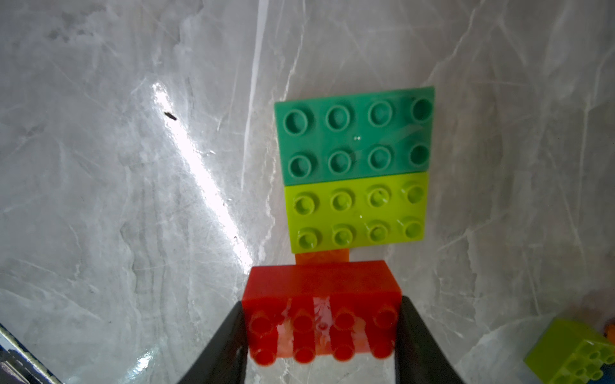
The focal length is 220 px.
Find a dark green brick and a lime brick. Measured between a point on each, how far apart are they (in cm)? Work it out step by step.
Dark green brick: pixel (354, 136), depth ≈ 8.7 cm
Lime brick: pixel (356, 212), depth ≈ 9.6 cm
Offset in the image plane ≈ 3.0 cm
Depth offset = 9.6 - 8.7 = 0.9 cm
Distance = sqrt(offset in the image plane^2 + depth offset^2) = sqrt(3.0^2 + 0.9^2) = 3.1 cm
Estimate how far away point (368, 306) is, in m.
0.083
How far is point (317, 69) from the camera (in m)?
0.115
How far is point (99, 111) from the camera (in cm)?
11.6
